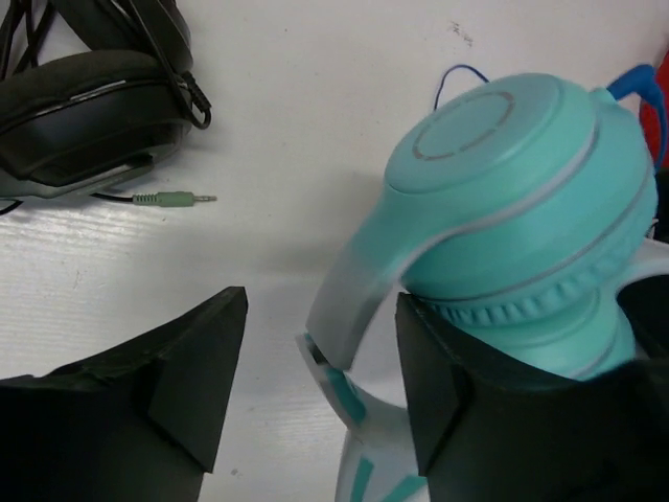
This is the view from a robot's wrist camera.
Q: How far is the green jack plug at 172,198 displaced sideways from the gripper fingers?
(A) right: 0.090 m
(B) left: 0.090 m
A: B
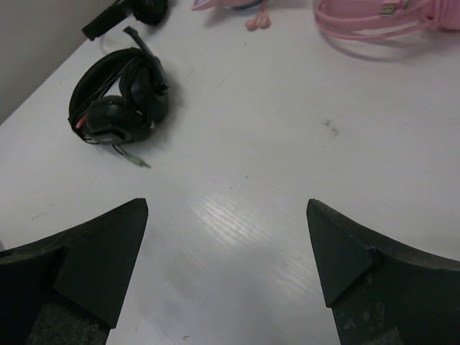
Q: How far is the black headset at 119,100 displaced sideways from the gripper fingers?
(A) left: 0.143 m
(B) right: 0.143 m
A: A
